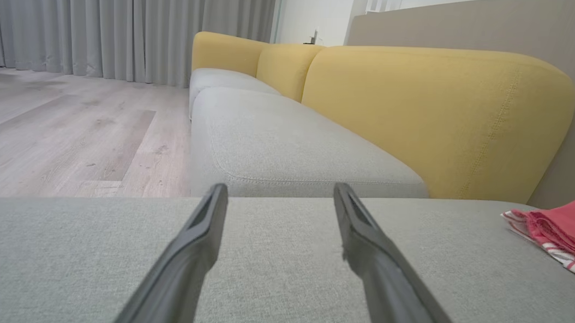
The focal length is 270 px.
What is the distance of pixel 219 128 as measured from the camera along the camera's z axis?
73.1cm

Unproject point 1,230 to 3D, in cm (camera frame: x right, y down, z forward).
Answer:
(-25.9, 6.2, 21.9)

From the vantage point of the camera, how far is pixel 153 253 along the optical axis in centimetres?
22.1

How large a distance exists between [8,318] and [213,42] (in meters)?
2.677

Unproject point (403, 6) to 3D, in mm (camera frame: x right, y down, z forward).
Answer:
(704, -943, 1643)

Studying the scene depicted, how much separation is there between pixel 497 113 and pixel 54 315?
79.6 cm

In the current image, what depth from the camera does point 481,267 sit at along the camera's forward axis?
27.8 cm

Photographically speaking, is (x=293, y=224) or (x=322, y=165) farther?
(x=322, y=165)

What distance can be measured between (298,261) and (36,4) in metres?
3.805

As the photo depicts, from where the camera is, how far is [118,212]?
0.911ft

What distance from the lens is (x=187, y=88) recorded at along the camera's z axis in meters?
3.285

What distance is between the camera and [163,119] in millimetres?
1897

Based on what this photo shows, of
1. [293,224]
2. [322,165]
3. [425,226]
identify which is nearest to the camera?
[293,224]

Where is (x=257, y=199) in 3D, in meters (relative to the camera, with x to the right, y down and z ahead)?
(-0.042, 0.054, 0.370)

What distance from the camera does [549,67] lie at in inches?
24.13

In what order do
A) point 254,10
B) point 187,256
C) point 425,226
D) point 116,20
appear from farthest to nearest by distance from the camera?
point 254,10 > point 116,20 > point 425,226 > point 187,256

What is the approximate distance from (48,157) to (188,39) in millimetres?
2501

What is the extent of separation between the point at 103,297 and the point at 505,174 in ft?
2.688

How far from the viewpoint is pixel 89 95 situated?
84.67 inches

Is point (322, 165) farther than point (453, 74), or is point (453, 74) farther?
point (453, 74)

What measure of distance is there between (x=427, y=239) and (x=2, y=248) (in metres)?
0.418

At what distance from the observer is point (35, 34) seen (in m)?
2.598

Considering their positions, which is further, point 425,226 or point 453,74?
point 453,74
